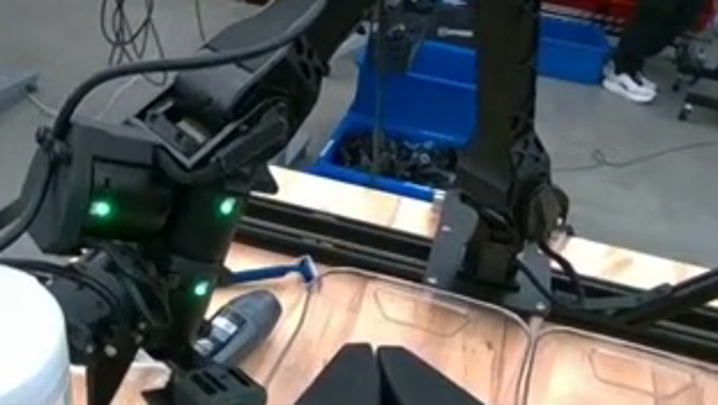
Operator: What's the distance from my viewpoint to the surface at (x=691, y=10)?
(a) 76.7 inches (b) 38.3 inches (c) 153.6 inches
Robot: c
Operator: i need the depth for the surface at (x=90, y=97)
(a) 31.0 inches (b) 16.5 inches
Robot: b
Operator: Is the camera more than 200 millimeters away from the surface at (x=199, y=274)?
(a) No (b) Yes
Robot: b
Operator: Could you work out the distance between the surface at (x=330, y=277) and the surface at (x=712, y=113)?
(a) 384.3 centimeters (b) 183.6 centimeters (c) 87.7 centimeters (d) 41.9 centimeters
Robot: a
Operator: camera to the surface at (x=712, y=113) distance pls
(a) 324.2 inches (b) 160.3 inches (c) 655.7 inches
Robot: b
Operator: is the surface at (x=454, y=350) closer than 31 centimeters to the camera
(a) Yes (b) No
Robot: b
